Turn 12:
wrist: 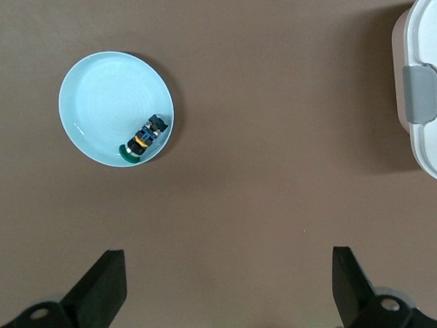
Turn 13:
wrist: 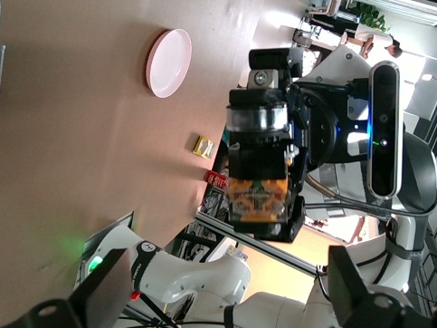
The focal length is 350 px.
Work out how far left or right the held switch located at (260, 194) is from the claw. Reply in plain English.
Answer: It comes to 14 millimeters right.
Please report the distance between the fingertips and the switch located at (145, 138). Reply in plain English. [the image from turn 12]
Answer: The gap is 406 millimeters.
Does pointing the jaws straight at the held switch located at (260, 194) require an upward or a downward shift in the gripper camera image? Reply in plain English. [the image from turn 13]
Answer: Looks like up.
